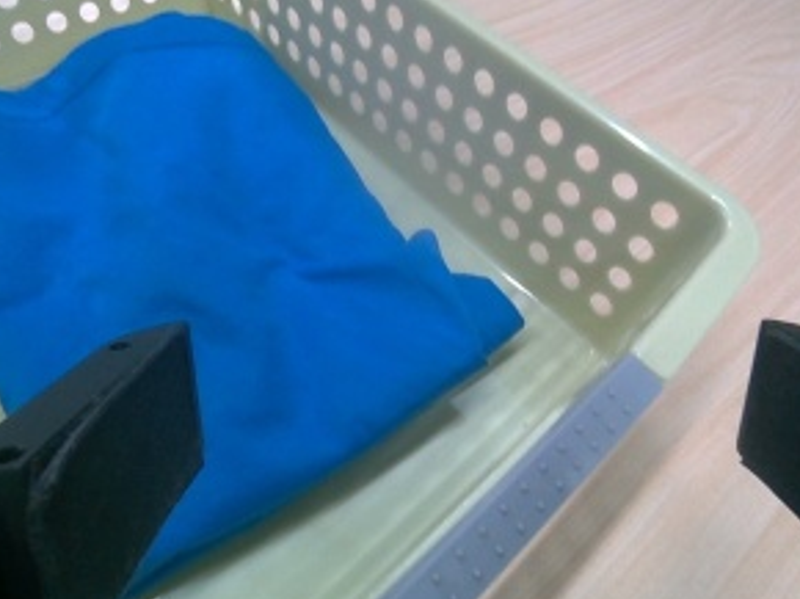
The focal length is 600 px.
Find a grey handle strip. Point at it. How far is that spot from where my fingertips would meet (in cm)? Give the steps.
Where the fingertips would meet: pixel (459, 346), depth: about 11.4 cm
Grey handle strip: pixel (528, 503), depth: about 11.3 cm
Forward = object depth - fingertip depth = 11.3 - 11.4 = -0.1 cm
Right of the fingertips: about 1.3 cm
Down from the fingertips: about 3.0 cm
Distance = sqrt(forward^2 + right^2 + down^2) = sqrt((-0.1)^2 + 1.3^2 + 3.0^2) = 3.3 cm
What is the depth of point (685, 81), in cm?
34.2
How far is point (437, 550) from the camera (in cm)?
10.6
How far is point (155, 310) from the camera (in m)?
0.194
